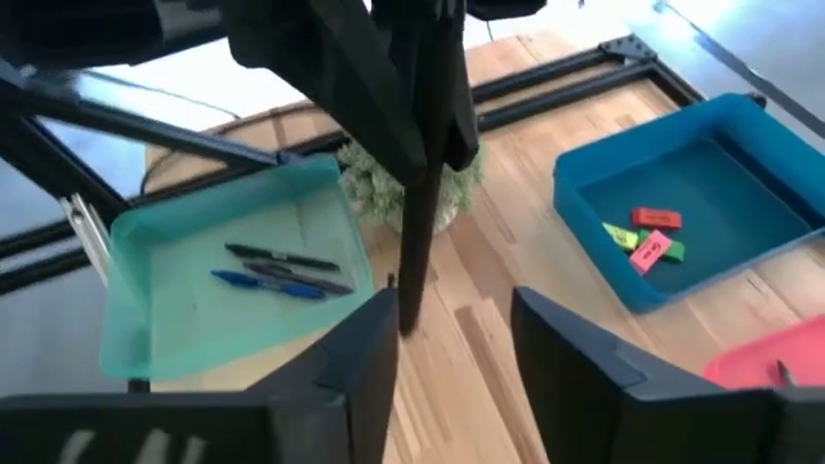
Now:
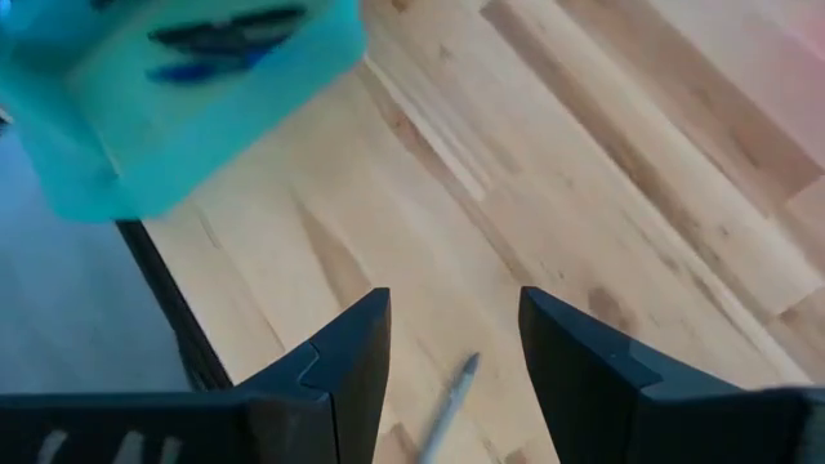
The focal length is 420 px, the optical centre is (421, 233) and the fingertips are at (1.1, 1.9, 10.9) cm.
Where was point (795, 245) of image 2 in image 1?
out of view
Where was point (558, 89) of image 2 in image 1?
[492, 387]
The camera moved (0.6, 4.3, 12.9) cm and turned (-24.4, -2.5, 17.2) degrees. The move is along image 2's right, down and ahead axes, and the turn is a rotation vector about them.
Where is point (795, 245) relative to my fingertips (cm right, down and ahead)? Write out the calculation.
In image 1: out of view, so can't triangulate
Depth ≈ 25.0 cm
Right of the camera ≈ 22.6 cm
Down from the camera ≈ 0.8 cm
From the fingertips = (right, down, depth) - fingertips = (22.6, 0.8, 25.0) - (1.1, 1.9, 10.9) = (21.5, -1.1, 14.1) cm
Would closing now pinch that exact spot? no
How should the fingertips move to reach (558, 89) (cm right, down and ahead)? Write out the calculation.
In image 1: (492, 387)
Lens distortion: small
With the camera's turn undone = (492, 387) rotated by (24.4, 2.5, -17.2) degrees = (522, 176)
Parallax in y = 176 - 89 = 87 px
Pixels from centre = 176 - 233 = -57 px
Depth = (focal length × move down - pixels from centre × move ahead) / parallax = (420 × 4.3 - (-57) × 12.9) / 87 = (1806 - (-735.3)) / 87 = 2541.3 / 87 = 29.2 cm
Right of the camera = (x - centre x) × depth / focal length = (558 - 421) × 29.2 / 420 = 9.5 cm
Down from the camera = (y - centre y) × depth / focal length = (89 - 233) × 29.2 / 420 = -10.0 cm
From the fingertips = (right, down, depth) - fingertips = (9.5, -10.0, 29.2) - (1.1, 1.9, 10.9) = (8.4, -11.9, 18.3) cm
Would closing now pinch that exact spot? no
